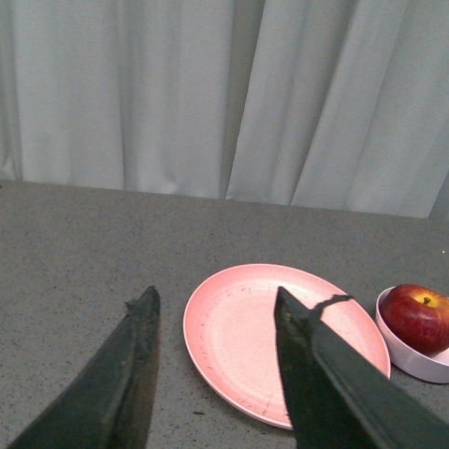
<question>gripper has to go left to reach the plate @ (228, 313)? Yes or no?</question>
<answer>No</answer>
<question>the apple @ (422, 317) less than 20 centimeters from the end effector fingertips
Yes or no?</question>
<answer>No</answer>
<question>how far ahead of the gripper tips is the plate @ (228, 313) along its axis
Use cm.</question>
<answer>27.4 centimeters from the fingertips.</answer>
